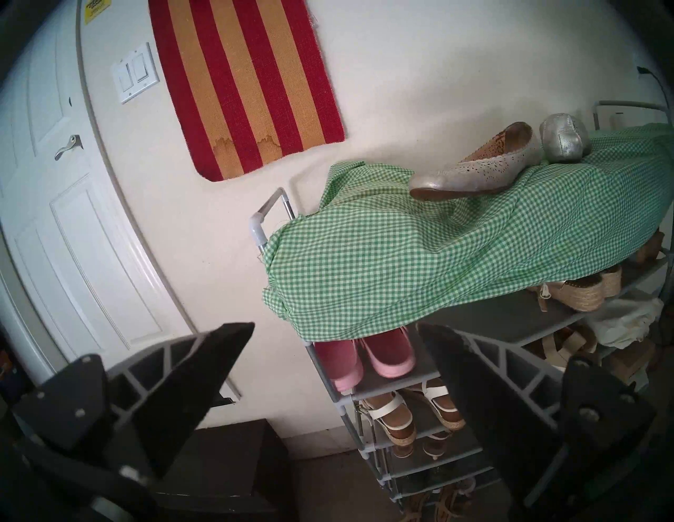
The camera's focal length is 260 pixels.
Between pixel (434,142) and pixel (550,311), the one closer to the camera is pixel (550,311).
The nearer to the camera, of pixel (188,147) and pixel (583,223), is pixel (583,223).
Relative to the camera, pixel (350,358) sits at a depth of 46.4 cm.
Pixel (216,285) lies at roughly 67.7 cm from the camera.
The range from the camera to pixel (192,31) is 45.3 cm.
